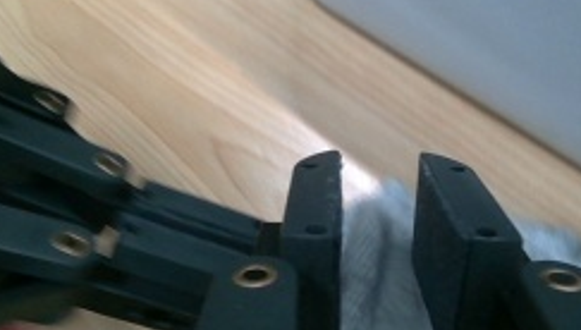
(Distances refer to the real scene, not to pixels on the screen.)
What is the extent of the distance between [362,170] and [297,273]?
0.10m

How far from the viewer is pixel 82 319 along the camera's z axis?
0.15 meters

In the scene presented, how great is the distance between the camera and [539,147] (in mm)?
165

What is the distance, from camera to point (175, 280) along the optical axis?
0.347 feet

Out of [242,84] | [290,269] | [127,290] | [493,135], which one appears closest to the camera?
[290,269]

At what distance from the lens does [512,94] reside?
0.515 feet

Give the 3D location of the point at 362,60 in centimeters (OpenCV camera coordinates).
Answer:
(2.7, -3.9, 19.3)

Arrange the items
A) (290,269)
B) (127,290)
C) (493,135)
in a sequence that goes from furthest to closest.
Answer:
(493,135)
(127,290)
(290,269)

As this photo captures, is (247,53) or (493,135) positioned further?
(247,53)

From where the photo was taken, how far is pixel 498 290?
0.235ft

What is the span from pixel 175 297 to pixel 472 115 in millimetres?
118

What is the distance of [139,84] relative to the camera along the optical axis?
0.20 m

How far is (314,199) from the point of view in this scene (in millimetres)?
88

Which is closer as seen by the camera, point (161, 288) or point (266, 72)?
point (161, 288)

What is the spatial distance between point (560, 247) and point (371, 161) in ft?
0.21

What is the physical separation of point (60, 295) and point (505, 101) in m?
0.14

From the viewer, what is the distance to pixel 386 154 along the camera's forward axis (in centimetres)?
17.1

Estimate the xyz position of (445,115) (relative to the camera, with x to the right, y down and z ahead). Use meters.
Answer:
(0.054, -0.017, 0.176)

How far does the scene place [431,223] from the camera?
0.09 meters

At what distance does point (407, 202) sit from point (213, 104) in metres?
0.08

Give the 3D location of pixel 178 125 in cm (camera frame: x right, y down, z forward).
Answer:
(-3.9, -1.4, 18.7)

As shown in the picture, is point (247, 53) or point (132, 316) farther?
point (247, 53)

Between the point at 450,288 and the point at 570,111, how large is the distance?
3.69 inches
